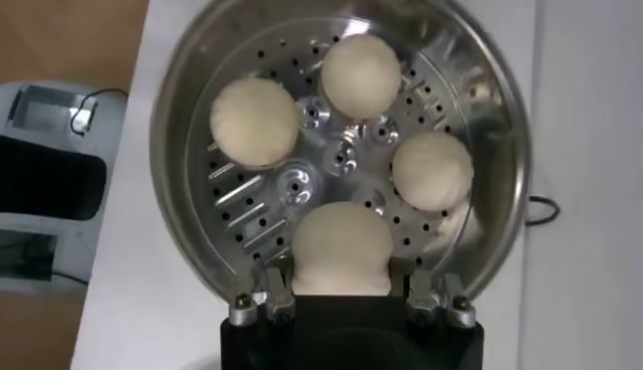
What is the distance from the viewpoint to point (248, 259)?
0.959 feet

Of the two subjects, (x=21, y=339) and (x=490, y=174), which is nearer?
(x=490, y=174)

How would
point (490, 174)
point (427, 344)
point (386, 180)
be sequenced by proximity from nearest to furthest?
1. point (427, 344)
2. point (490, 174)
3. point (386, 180)

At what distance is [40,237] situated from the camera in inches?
33.93

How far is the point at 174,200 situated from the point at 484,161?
0.845 feet

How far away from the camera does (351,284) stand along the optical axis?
216 millimetres

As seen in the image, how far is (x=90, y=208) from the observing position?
86.7 centimetres

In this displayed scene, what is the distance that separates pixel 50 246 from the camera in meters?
0.86

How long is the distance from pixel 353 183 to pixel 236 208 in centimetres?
11.0

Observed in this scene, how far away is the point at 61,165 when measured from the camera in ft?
2.63

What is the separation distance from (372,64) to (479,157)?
0.418ft

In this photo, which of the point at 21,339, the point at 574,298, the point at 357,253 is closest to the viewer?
the point at 357,253

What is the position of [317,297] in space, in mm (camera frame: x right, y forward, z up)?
(-4, 162, -55)

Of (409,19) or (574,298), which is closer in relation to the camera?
(409,19)

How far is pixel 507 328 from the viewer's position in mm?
476

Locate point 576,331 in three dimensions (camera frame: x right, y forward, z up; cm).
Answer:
(36.0, 46.7, -20.7)

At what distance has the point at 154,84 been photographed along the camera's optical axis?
44.1cm

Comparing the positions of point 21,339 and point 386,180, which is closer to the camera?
point 386,180

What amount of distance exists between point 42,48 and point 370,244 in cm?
144.8

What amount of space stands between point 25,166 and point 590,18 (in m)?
1.12

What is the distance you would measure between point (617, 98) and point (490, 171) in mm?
408

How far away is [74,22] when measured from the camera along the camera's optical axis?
45.18 inches

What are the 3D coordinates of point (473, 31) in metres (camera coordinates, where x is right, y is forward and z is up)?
(0.123, 0.270, 0.128)
